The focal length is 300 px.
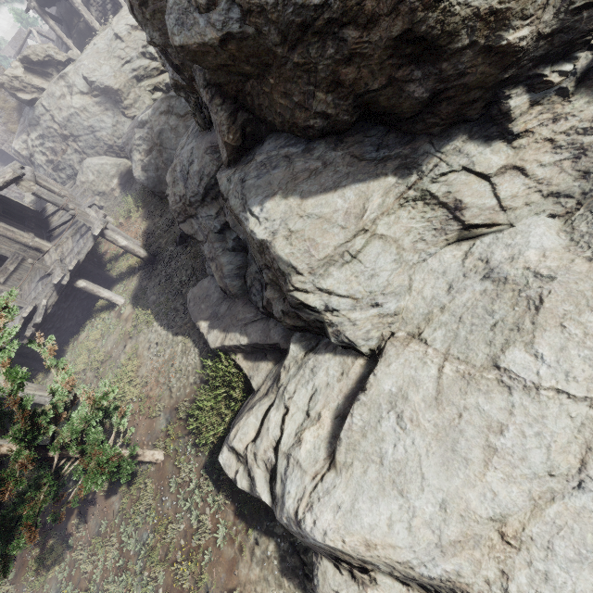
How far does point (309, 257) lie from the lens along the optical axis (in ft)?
14.7

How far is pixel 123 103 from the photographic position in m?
18.0

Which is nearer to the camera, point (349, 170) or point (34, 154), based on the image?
point (349, 170)

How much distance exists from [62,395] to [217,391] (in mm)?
3073

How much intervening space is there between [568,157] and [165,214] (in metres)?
14.6

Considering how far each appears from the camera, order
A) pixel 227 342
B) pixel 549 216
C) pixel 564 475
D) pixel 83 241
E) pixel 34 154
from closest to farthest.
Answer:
pixel 564 475
pixel 549 216
pixel 227 342
pixel 83 241
pixel 34 154

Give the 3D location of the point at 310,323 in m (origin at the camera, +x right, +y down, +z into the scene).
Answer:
(0.24, 0.46, 5.02)

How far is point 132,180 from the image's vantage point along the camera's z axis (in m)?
19.4

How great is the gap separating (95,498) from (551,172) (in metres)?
12.5

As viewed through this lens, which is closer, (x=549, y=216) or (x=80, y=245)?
(x=549, y=216)

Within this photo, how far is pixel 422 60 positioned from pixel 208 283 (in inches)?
280

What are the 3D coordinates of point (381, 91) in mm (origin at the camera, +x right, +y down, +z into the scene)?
(1092, -2643, 3818)

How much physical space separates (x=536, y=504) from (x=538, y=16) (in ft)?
16.7

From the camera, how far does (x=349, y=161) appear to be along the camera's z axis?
182 inches

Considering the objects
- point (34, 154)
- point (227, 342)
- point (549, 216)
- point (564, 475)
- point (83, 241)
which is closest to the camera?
point (564, 475)

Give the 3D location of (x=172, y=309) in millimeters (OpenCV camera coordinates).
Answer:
(-4397, 445, 10539)

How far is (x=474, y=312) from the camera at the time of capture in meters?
3.89

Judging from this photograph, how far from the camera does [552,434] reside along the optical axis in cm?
311

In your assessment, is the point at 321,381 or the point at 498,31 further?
the point at 321,381

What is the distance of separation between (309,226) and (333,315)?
1417 mm

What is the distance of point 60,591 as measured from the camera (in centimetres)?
761

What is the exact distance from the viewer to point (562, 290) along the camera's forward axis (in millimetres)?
3379

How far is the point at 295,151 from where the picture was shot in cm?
502
